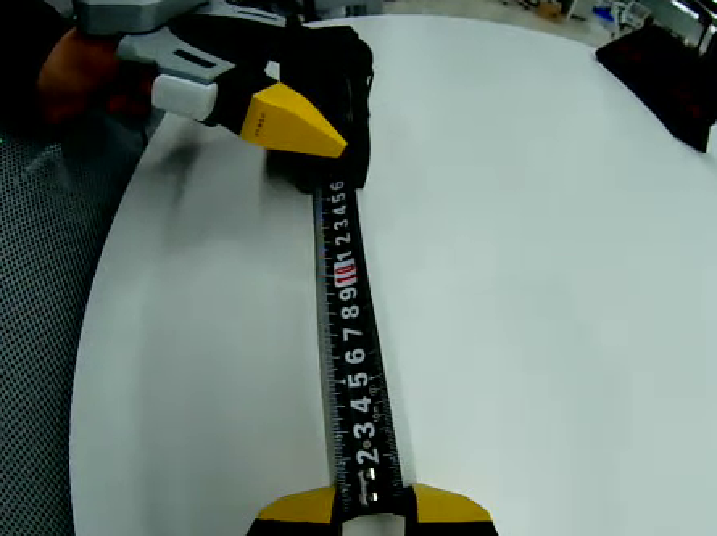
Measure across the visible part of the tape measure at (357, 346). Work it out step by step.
Physical span ≈ 2.3 cm
Opposite edges: (321, 352), (377, 344)
Span in pixels = √((377 − 321)² + (352 − 344)²) = 57 px
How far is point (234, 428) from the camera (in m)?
0.131
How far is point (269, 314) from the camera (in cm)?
15.1
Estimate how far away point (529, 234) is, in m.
0.165
